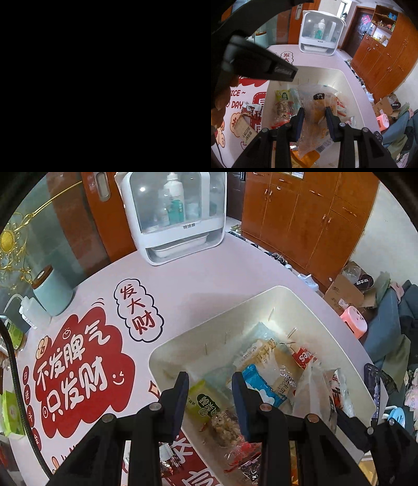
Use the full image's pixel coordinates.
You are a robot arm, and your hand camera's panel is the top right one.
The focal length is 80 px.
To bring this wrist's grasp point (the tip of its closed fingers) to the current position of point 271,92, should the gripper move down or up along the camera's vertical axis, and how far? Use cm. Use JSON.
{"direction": "up", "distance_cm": 2.8}

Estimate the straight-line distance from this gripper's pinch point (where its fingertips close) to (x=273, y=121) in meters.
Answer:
0.133

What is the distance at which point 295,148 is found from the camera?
0.450ft

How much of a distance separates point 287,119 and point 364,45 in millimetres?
2113

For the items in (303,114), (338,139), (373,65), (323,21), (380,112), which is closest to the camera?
(338,139)

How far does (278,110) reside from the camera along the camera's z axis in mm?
197

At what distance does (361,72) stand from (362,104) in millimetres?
1729

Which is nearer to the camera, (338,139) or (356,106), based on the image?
(338,139)

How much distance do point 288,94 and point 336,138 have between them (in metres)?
0.208

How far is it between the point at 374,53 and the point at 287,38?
5.585ft

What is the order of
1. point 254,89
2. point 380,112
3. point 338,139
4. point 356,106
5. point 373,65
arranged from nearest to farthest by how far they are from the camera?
1. point 338,139
2. point 356,106
3. point 254,89
4. point 380,112
5. point 373,65

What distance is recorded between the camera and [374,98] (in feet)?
4.415

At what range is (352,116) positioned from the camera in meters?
0.210

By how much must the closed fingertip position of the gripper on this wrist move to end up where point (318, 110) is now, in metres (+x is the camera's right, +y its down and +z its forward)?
(0.004, -0.006, -0.021)

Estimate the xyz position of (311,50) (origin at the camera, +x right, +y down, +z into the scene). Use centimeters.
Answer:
(-2.2, -25.7, 47.6)

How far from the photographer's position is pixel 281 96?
0.767ft

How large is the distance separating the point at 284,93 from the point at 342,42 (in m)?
3.256

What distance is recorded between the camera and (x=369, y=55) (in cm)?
134.8

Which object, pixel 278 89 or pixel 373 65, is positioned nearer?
pixel 278 89

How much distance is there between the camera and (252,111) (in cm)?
19.0

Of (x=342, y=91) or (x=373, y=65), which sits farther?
(x=373, y=65)

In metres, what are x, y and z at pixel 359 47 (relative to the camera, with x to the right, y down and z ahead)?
(1.147, -1.069, 1.609)

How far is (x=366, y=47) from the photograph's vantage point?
1.381m

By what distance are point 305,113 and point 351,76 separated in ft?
1.332

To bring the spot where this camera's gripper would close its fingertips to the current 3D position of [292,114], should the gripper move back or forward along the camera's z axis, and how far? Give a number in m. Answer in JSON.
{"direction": "forward", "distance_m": 0.060}

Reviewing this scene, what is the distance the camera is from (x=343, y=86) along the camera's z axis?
0.272m

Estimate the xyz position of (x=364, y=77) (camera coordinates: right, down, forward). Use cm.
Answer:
(119.5, -27.0, 160.6)
